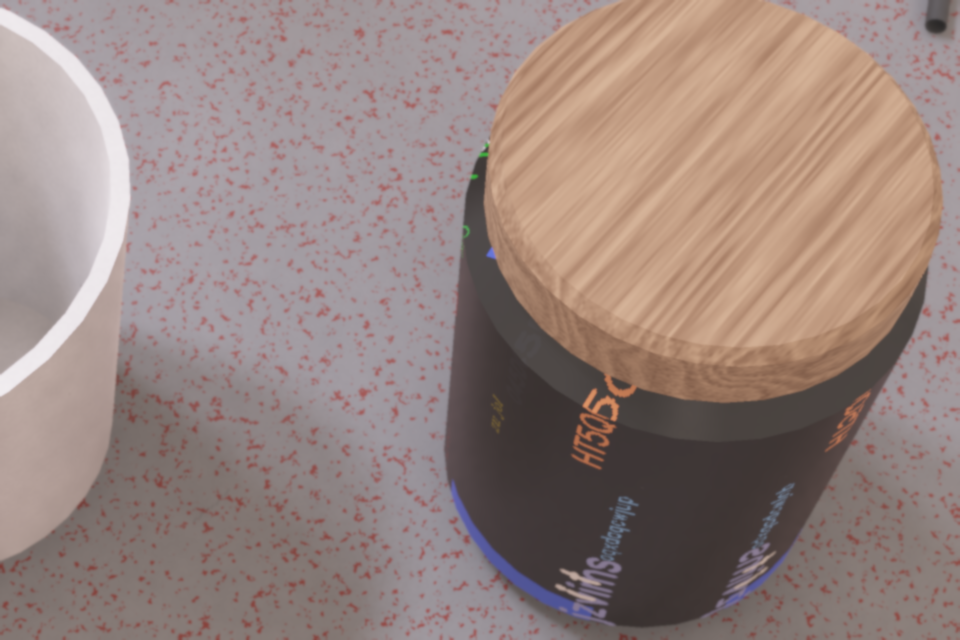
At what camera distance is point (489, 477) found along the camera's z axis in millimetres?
297

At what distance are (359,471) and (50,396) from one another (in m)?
0.084

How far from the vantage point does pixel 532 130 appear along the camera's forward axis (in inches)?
9.87

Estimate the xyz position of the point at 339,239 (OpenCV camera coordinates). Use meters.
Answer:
(-0.031, -0.018, 0.366)

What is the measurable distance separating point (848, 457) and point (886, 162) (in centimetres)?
11.0

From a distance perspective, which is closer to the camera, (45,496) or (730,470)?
(730,470)

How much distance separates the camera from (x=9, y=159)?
12.40 inches

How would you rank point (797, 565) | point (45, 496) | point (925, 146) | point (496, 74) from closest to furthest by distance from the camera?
point (925, 146) < point (45, 496) < point (797, 565) < point (496, 74)

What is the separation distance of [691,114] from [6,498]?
0.451 ft

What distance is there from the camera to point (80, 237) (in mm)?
314

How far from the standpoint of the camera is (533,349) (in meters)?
0.253

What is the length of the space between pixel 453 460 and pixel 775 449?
8.2 centimetres

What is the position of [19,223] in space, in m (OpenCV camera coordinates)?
(-0.091, -0.019, 0.329)

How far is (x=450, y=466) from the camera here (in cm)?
32.4

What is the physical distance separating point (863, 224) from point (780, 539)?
3.06 inches

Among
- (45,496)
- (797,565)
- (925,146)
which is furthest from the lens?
(797,565)

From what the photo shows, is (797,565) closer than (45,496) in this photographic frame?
No

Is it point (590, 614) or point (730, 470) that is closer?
point (730, 470)

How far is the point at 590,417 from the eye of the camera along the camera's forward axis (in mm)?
252

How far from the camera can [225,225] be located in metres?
0.367

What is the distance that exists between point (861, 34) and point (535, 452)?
180 mm

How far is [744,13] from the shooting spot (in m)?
0.265

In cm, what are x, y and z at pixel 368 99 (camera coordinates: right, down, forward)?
(-2.6, -5.1, 38.6)
